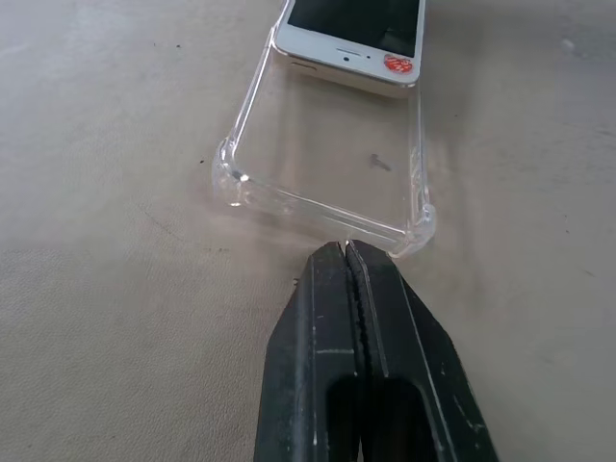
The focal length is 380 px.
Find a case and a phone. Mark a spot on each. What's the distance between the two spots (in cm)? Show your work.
Case: pixel (320, 153), depth ~ 11.9 cm
Phone: pixel (362, 43), depth ~ 13.4 cm
Offset in the image plane ~ 4.5 cm
Depth offset = 13.4 - 11.9 = 1.5 cm
Distance = sqrt(offset in the image plane**2 + depth offset**2) = sqrt(4.5**2 + 1.5**2) = 4.7 cm
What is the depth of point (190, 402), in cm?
7.8
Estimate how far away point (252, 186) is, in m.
0.107
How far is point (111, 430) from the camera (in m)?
0.074
